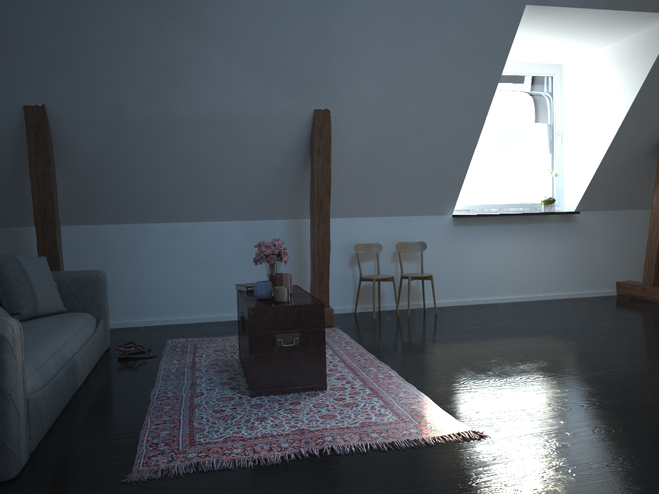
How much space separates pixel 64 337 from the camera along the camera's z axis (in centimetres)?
334

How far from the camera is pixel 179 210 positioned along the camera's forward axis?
5221mm

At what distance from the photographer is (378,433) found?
2.51 meters

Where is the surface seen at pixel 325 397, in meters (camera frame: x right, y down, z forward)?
(-0.02, 0.80, 3.06)

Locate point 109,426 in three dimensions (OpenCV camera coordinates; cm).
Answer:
(-104, 85, 271)

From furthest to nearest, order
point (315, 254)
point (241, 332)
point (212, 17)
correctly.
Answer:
point (315, 254), point (212, 17), point (241, 332)

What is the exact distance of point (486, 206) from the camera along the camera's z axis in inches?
245

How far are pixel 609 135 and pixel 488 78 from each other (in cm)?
166

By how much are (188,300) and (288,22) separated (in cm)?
266

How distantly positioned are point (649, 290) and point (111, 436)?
549 centimetres

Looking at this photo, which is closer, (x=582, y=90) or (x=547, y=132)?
(x=582, y=90)

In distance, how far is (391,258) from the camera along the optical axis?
19.0ft

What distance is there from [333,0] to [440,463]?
3.31 meters

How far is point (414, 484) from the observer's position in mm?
2046

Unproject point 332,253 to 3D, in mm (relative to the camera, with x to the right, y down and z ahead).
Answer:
(29, 61, 5664)

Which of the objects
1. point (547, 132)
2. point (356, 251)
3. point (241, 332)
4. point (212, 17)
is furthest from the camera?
point (547, 132)

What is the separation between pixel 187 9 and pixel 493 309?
388 cm

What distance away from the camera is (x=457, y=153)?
5377 millimetres

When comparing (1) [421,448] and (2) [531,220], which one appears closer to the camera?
(1) [421,448]

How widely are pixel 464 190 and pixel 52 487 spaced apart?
20789 millimetres

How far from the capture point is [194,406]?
117 inches

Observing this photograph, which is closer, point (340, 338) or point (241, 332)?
point (241, 332)

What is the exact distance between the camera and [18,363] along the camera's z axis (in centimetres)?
223
